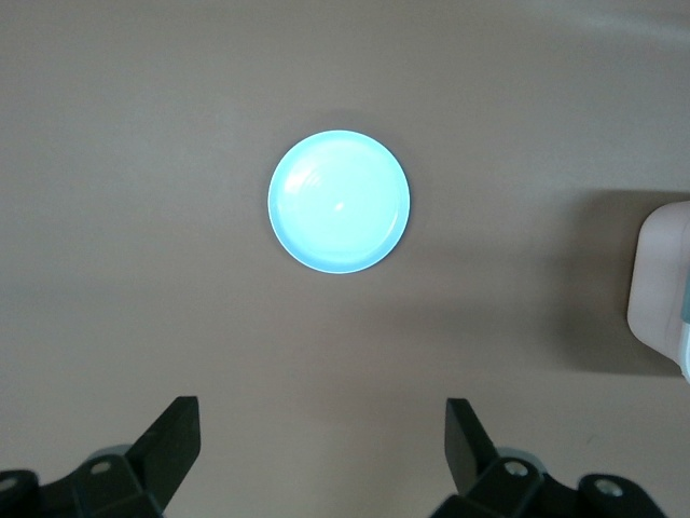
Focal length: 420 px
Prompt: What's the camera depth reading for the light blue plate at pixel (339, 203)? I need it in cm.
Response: around 56 cm

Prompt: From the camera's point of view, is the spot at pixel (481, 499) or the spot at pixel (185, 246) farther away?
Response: the spot at pixel (185, 246)

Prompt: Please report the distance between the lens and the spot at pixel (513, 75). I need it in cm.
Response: around 54 cm

